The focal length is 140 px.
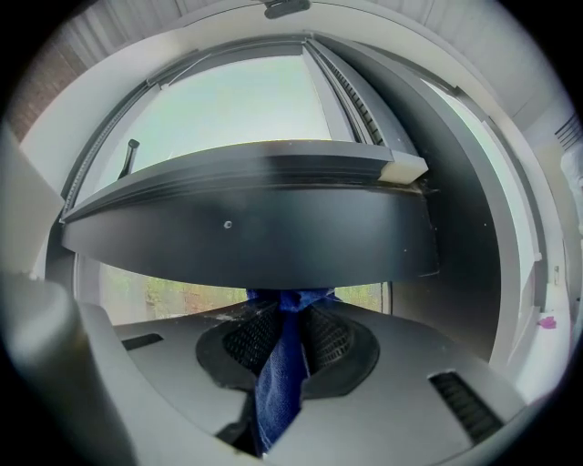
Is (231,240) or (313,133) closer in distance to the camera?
(231,240)

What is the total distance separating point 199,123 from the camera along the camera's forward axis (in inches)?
7.77

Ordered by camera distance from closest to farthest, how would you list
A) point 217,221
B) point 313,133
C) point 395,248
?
1. point 395,248
2. point 217,221
3. point 313,133

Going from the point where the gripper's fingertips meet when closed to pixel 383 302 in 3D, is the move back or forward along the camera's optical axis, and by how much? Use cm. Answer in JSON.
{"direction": "forward", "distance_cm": 3.2}

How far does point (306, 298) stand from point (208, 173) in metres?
0.122

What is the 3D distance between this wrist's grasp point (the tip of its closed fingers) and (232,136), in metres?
0.238

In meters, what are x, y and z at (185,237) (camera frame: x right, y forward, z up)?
(-0.075, 0.081, -0.004)

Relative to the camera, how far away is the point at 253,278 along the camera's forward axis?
8.8cm

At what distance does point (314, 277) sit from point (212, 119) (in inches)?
12.55

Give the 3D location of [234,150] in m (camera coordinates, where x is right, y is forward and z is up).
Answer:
(-0.037, 0.076, 0.052)

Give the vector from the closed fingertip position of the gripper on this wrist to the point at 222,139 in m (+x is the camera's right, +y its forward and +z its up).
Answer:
(-0.108, 0.078, 0.202)

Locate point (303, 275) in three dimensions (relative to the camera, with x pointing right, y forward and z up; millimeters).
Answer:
(7, 87, -29)

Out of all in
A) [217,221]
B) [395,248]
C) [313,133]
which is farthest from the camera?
[313,133]

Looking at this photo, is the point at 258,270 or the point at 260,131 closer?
the point at 258,270

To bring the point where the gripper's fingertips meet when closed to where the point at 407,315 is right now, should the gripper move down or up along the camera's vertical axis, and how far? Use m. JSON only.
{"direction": "down", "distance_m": 0.029}

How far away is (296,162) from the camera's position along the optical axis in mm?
84

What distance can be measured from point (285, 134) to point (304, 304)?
22.3 cm

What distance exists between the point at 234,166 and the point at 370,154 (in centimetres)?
9.7

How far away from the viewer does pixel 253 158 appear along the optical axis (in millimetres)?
78

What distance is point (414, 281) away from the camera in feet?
0.313

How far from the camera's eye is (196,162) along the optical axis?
8.8 cm

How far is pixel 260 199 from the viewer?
0.101 metres

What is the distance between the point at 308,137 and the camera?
0.185 meters

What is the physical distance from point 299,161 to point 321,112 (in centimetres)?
21.3

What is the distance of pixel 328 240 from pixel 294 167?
0.198ft

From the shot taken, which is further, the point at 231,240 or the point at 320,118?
the point at 320,118

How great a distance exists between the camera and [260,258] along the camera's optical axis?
0.298 ft
